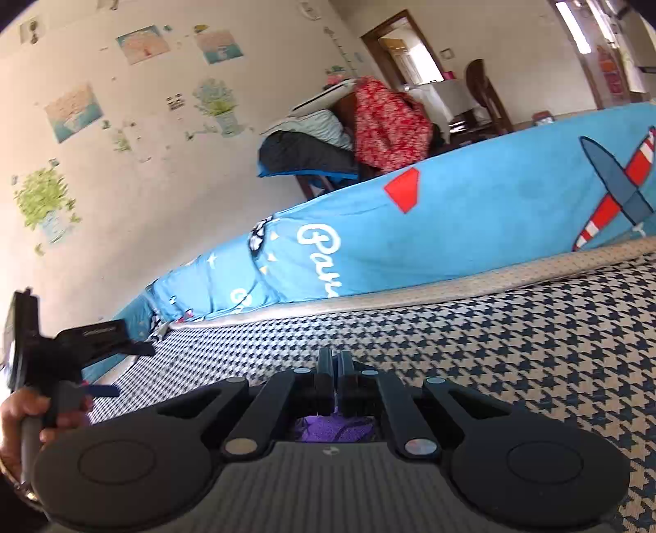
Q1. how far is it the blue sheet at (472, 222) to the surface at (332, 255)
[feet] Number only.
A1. 0.8

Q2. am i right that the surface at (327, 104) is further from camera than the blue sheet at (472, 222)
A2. yes

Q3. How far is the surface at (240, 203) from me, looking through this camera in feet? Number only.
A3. 5.7

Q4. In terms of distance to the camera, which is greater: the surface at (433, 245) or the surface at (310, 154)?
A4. surface at (310, 154)

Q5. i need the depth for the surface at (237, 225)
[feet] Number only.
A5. 5.7

